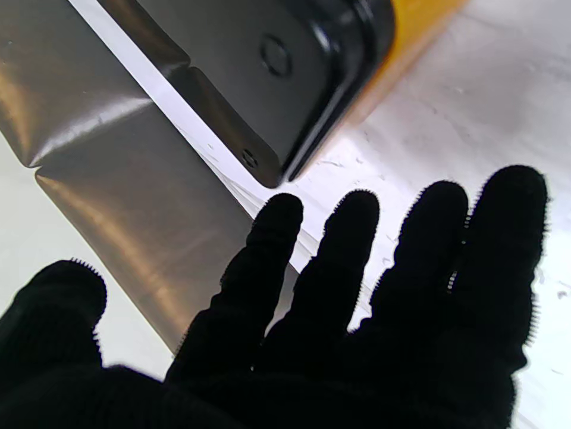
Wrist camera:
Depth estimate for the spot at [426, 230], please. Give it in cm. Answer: 8.4
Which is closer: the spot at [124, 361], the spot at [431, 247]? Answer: spot at [431, 247]
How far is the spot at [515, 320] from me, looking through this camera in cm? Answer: 6.6
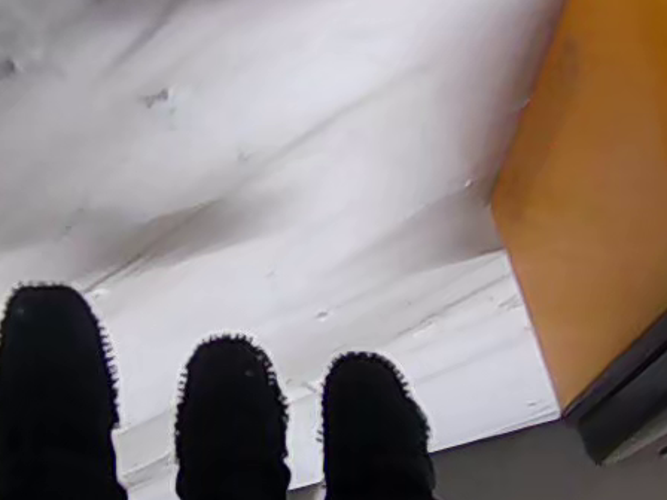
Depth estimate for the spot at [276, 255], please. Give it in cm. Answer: 21.7
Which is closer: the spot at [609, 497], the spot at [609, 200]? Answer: spot at [609, 200]
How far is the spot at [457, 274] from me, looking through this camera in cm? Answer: 26.4
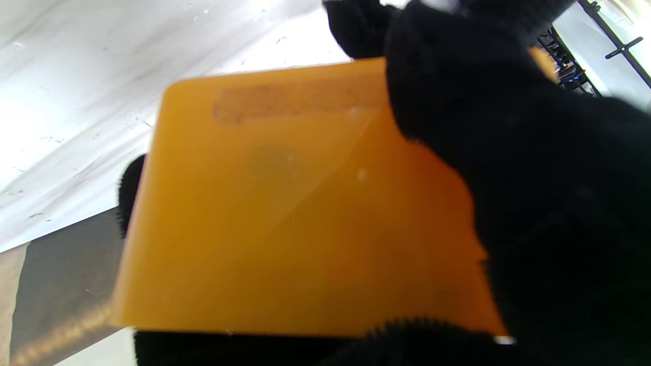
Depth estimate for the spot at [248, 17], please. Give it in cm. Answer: 25.2
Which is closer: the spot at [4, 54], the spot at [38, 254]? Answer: spot at [4, 54]
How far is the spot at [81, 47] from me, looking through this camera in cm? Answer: 19.7
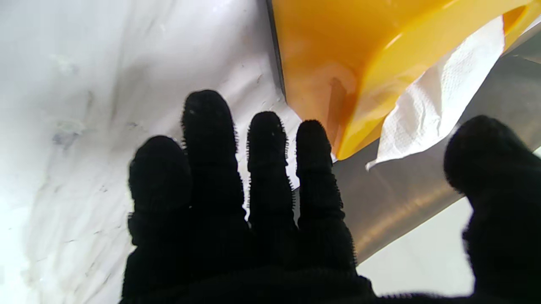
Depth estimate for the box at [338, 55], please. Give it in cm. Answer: 9.2
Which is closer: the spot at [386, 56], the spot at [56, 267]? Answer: spot at [386, 56]
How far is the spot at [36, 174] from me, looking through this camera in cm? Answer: 13.0
